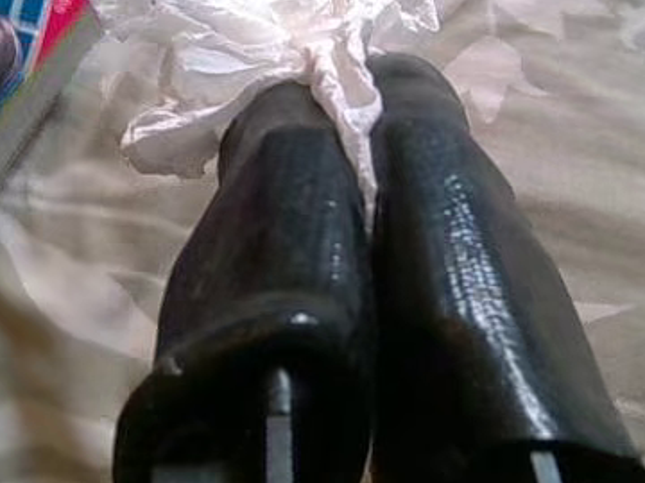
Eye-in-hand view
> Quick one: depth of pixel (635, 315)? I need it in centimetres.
It's about 18.4 centimetres away.
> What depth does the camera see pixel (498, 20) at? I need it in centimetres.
22.7 centimetres, roughly.
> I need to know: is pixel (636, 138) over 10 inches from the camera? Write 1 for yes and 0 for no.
0
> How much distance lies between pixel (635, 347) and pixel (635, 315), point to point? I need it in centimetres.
roughly 0.9 centimetres
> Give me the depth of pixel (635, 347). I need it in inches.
Roughly 7.1 inches.
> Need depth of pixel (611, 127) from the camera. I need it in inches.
Roughly 8.2 inches from the viewpoint.
